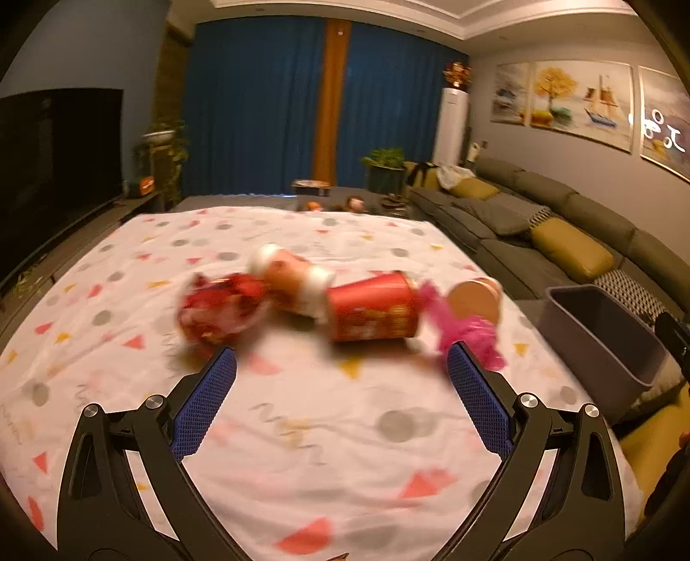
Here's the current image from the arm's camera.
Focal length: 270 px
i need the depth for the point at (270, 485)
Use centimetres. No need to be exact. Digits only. 13
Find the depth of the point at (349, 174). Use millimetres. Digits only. 3100
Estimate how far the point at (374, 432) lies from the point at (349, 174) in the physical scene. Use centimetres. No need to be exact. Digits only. 323
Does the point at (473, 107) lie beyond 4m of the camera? No
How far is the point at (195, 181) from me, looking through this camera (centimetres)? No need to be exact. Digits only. 280
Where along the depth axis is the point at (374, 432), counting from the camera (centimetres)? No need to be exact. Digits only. 17
